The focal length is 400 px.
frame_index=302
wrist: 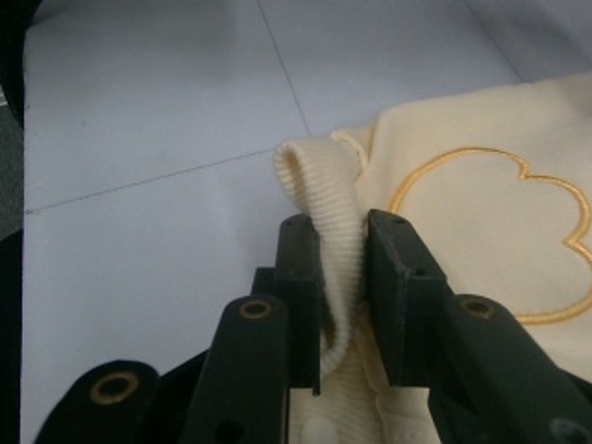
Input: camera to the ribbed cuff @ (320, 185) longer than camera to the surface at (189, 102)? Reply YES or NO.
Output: NO
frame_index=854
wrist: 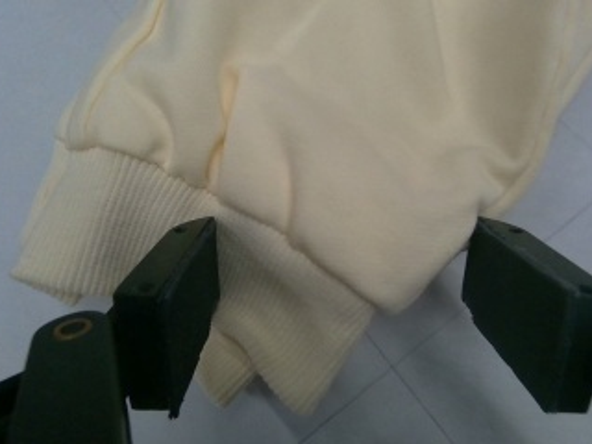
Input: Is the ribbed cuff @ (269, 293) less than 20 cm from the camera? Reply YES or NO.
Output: YES
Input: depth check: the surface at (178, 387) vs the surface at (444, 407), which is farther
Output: The surface at (444, 407)
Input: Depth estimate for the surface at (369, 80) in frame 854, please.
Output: Roughly 9.6 cm
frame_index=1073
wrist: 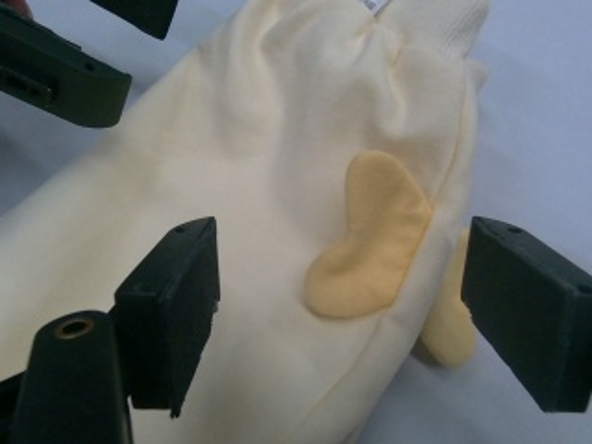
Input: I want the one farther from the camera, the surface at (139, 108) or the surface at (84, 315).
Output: The surface at (139, 108)
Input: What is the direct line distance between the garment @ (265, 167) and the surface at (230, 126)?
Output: Roughly 2.4 cm
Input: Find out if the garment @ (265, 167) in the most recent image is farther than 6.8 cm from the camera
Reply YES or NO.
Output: YES
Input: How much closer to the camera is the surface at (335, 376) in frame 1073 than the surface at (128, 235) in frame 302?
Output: 3.6 cm
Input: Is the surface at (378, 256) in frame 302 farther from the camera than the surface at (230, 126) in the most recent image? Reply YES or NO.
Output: NO
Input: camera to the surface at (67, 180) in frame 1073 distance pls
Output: Roughly 16.1 cm
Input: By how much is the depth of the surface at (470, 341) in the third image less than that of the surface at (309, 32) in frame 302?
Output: 5.7 cm
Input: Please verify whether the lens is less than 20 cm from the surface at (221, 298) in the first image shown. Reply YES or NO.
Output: YES
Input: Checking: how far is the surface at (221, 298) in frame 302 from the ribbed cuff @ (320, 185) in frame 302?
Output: Roughly 5.7 cm
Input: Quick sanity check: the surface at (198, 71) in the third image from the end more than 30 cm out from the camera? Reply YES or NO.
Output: NO
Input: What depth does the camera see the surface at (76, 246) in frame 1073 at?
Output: Roughly 14.9 cm
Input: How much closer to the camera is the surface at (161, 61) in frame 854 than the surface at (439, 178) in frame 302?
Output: 2.5 cm
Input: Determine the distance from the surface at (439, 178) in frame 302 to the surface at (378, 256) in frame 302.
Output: Roughly 4.4 cm
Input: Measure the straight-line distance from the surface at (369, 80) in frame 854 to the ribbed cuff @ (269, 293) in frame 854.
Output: Roughly 5.6 cm
